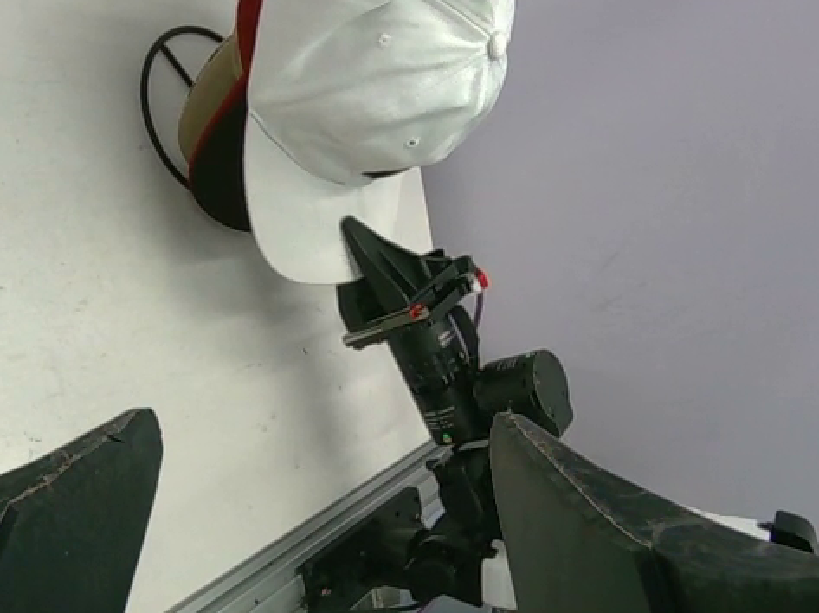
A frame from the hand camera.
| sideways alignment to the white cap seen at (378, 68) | 2.1 cm to the right. |
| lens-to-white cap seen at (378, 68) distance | 38.3 cm. |
